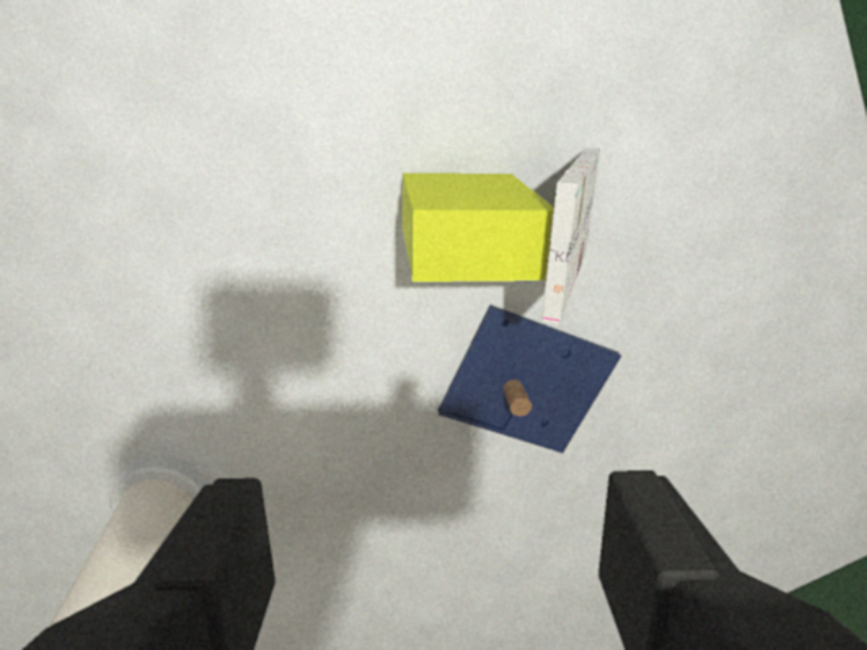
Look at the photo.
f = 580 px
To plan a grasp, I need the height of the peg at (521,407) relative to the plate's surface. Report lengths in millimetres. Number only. 33
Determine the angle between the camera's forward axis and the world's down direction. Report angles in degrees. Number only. 25
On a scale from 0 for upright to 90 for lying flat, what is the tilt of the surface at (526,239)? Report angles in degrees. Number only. 90
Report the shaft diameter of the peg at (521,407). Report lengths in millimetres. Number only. 19
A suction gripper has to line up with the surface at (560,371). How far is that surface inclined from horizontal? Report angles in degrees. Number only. 0
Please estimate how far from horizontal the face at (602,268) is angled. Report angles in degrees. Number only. 0
